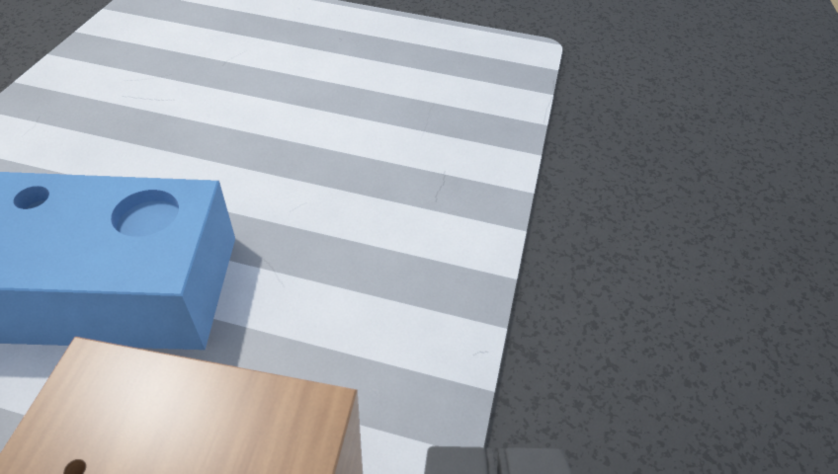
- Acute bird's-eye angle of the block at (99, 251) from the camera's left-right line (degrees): 1
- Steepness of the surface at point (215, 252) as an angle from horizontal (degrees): 90
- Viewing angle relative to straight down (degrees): 41
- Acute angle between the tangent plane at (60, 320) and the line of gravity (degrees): 0
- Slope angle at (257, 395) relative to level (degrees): 0
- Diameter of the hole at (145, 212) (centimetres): 2
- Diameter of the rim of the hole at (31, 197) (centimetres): 1
